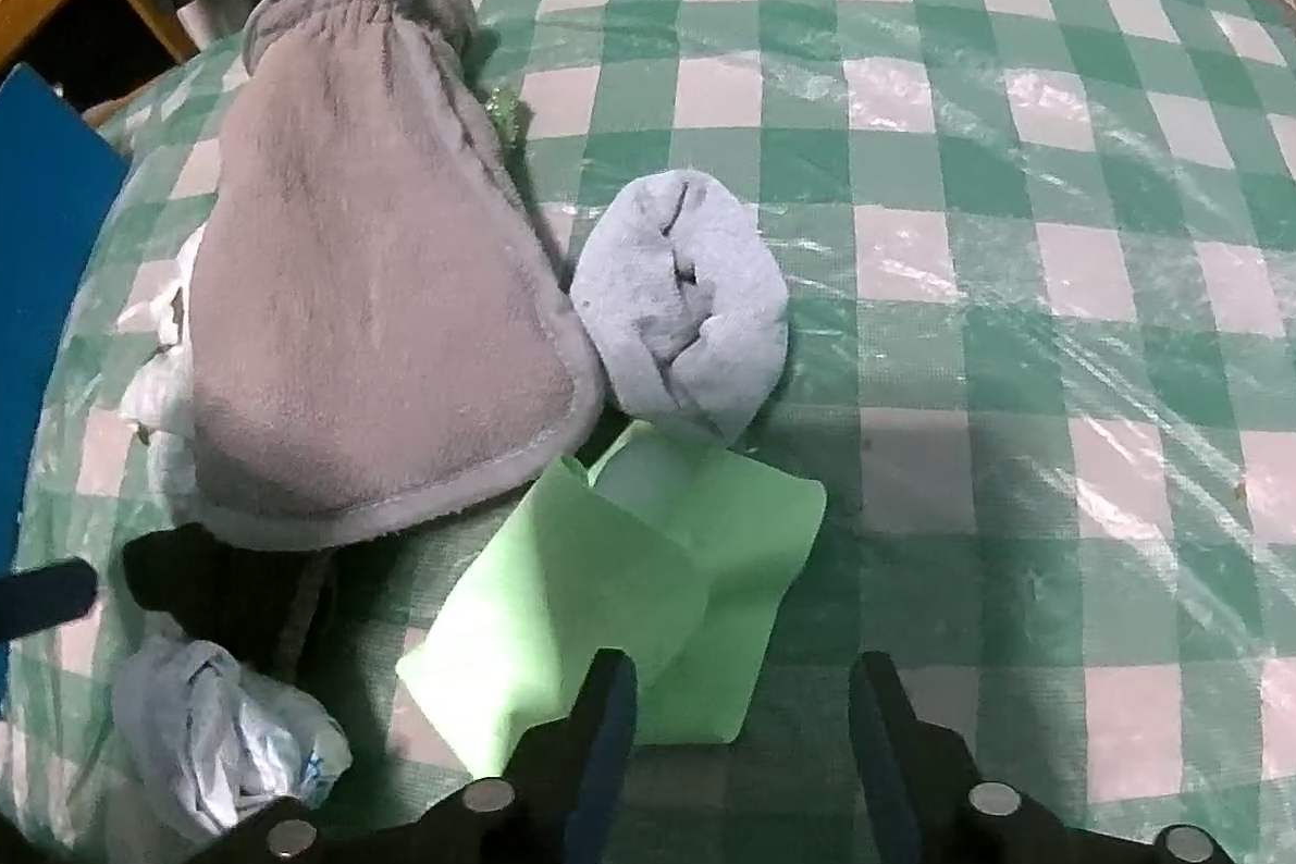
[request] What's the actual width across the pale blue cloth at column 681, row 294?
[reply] The pale blue cloth at column 681, row 294: about 1.7 inches.
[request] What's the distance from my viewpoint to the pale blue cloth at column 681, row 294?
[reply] Around 5.7 inches.
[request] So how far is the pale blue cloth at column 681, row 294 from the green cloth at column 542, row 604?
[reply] About 2.9 inches.
